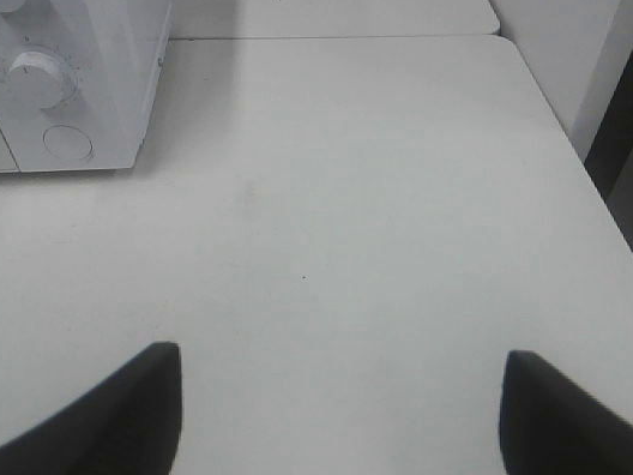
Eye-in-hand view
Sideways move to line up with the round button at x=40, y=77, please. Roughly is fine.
Something like 20 cm to the left.
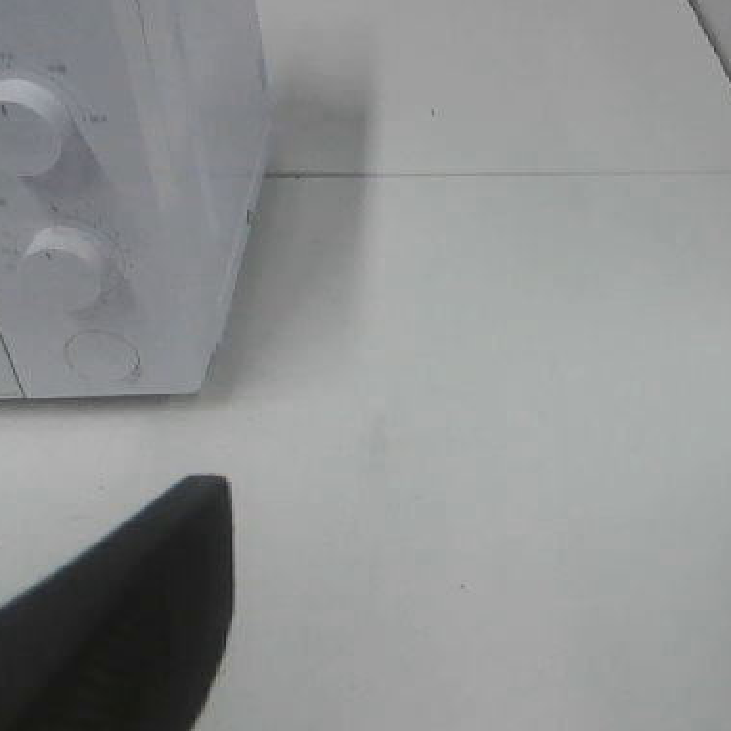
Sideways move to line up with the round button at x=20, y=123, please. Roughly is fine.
Something like 19 cm to the left.
